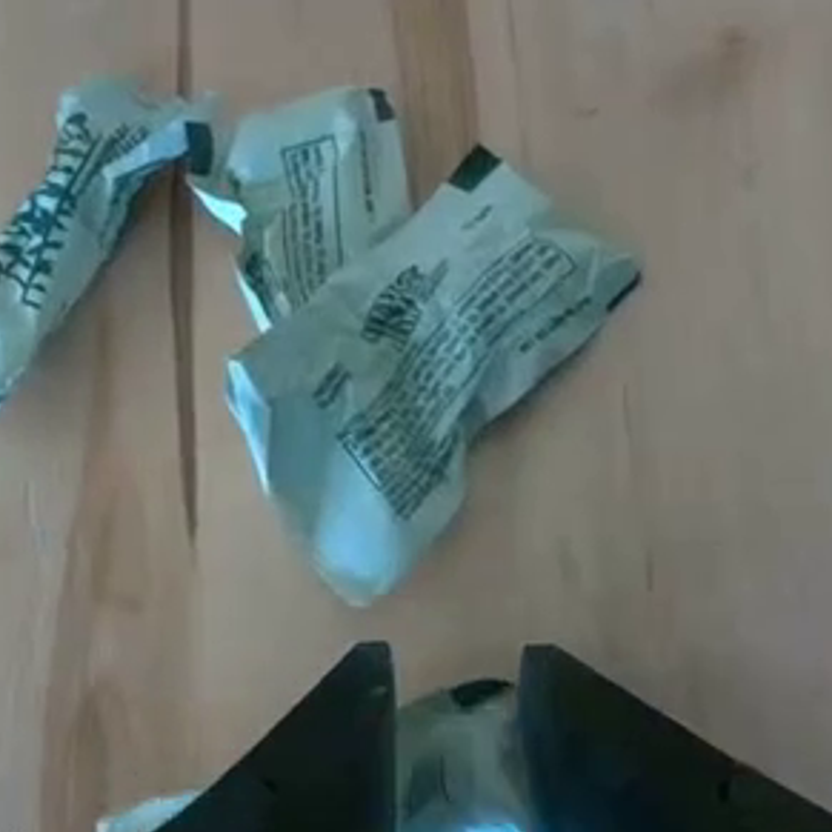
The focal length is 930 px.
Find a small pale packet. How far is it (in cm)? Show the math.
Position in the image: (304, 190)
Edge pixels: (236, 231), (402, 155)
Span in the image = sqrt((402 - 236)^2 + (231 - 155)^2) = 183 px
Actual span ≈ 2.5 cm
Distance from the camera = focal length * actual span / span in the image = 930 * 2.5 / 183 = 12.7 cm
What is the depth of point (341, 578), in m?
0.111
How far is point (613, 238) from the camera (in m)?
0.121
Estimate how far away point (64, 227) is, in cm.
13.0
